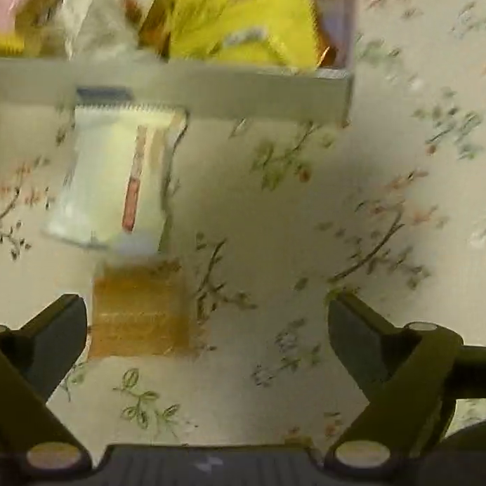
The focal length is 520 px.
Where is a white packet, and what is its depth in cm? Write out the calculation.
Position in the image: (112, 200)
Opposite edges: (72, 165), (166, 185)
Apparent span = √((166 − 72)² + (185 − 165)²) = 96 px
Actual span ≈ 5.0 cm
Depth = focal length × actual span / apparent span = 520 × 5.0 / 96 = 27.1 cm
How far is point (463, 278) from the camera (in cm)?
22.3
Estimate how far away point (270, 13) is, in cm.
22.5
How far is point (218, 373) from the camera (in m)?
0.223
